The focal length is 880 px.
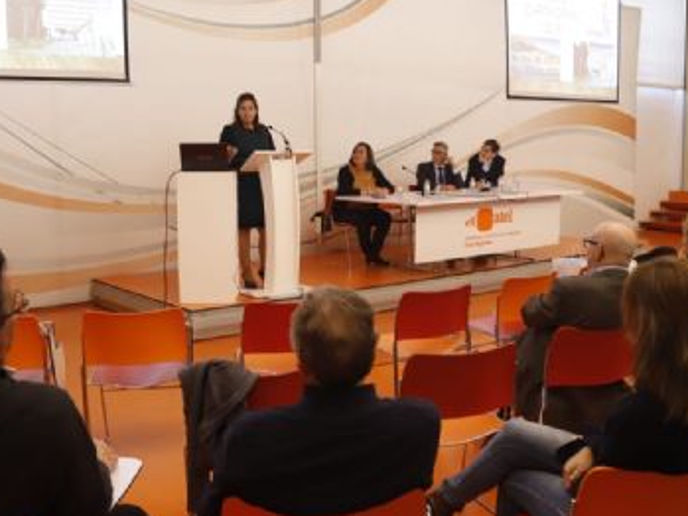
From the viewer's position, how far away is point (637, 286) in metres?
2.14

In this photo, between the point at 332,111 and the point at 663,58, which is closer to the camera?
the point at 332,111

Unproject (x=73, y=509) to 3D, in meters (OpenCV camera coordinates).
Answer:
(-0.55, 0.51, 1.79)

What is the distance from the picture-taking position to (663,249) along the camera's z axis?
12.2 feet

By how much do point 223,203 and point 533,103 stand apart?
5.87m

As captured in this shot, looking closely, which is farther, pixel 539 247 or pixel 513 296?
pixel 539 247

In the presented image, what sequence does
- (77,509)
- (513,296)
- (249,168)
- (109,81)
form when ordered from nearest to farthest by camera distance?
(77,509), (513,296), (249,168), (109,81)

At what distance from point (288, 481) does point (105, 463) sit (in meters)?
0.50

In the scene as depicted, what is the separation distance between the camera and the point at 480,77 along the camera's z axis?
32.8 feet

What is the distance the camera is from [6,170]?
277 inches

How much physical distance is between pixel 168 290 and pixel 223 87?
2.27 metres

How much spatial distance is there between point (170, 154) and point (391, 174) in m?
2.56

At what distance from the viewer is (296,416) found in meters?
1.93

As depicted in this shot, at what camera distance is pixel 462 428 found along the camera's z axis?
10.2 feet

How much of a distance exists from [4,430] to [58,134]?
5.97m

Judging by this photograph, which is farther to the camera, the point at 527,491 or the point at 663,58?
the point at 663,58

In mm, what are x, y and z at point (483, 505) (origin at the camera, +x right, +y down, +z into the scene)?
(540, 953, 3363)

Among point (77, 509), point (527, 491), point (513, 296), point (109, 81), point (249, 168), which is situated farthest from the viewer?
point (109, 81)

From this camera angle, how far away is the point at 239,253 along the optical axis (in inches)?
264

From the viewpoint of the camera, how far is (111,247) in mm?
7706

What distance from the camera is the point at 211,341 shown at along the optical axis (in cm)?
608

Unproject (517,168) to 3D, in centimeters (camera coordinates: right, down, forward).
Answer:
(212, -109, 1063)

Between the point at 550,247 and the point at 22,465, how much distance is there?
849 cm
